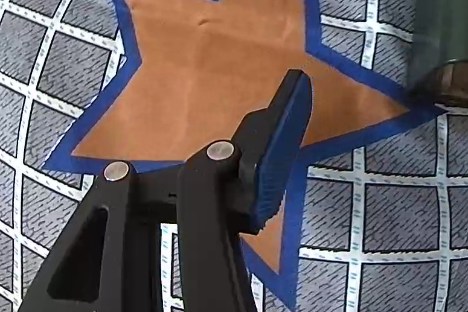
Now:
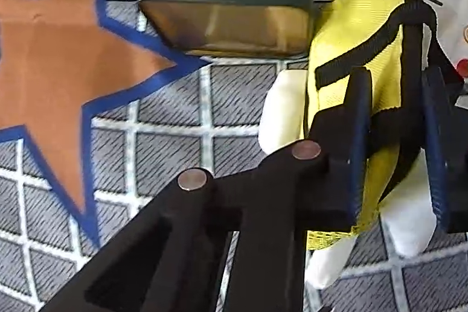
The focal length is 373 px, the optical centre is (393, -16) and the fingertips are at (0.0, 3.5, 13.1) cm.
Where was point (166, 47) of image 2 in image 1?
[404, 92]
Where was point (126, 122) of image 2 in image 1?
[352, 172]
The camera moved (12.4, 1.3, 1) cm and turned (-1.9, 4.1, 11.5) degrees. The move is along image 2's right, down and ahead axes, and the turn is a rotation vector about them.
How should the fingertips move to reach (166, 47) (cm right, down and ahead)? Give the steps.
Same point in image 1: (404, 92)
Lens distortion: too large to triangulate
Estimated depth ≈ 17.3 cm
Right of the camera ≈ -12.3 cm
Down from the camera ≈ 3.4 cm
From the fingertips = (right, down, depth) − fingertips = (-12.3, 3.4, 17.3) − (0.0, 3.5, 13.1) = (-12.3, -0.1, 4.2) cm
Between the fingers? no
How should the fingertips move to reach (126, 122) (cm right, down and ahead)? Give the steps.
Same point in image 1: (352, 172)
Lens distortion: too large to triangulate
Estimated depth ≈ 14.5 cm
Right of the camera ≈ -13.7 cm
Down from the camera ≈ 7.1 cm
From the fingertips = (right, down, depth) − fingertips = (-13.7, 7.1, 14.5) − (0.0, 3.5, 13.1) = (-13.7, 3.6, 1.4) cm
Between the fingers? no
